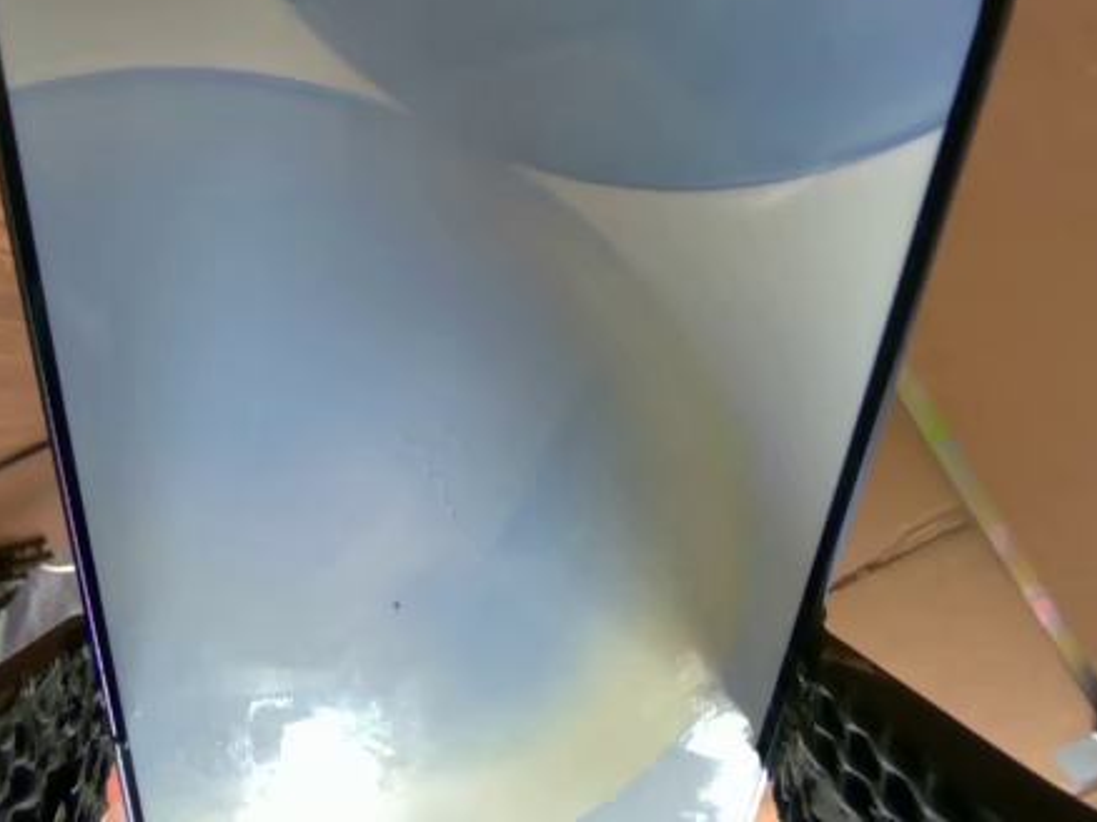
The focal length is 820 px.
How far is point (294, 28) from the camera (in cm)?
6.2
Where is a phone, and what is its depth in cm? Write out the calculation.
Position in the image: (482, 184)
Endpoints: (41, 370), (892, 370)
Apparent span = 892 − 41 = 851 px
True span ≈ 7.6 cm
Distance from the camera = focal length × true span / apparent span = 820 × 7.6 / 851 = 7.3 cm
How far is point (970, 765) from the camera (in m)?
0.06
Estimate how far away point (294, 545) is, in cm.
8.2
